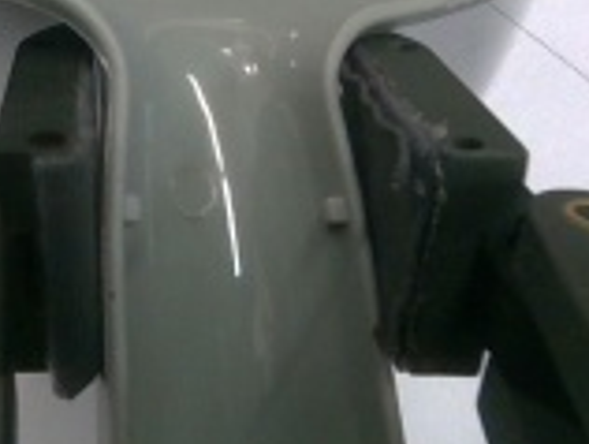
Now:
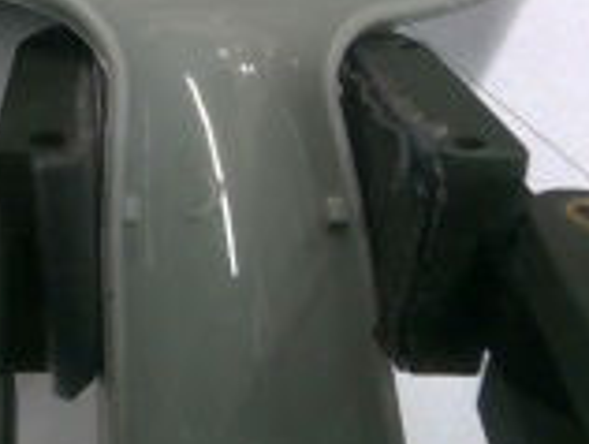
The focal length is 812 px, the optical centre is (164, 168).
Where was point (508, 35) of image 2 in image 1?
out of view
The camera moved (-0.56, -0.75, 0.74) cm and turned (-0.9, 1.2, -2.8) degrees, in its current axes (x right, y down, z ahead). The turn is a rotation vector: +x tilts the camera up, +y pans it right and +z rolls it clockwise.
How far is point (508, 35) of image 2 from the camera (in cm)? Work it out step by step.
In image 1: out of view, so can't triangulate
Depth by eye ≈ 15.3 cm
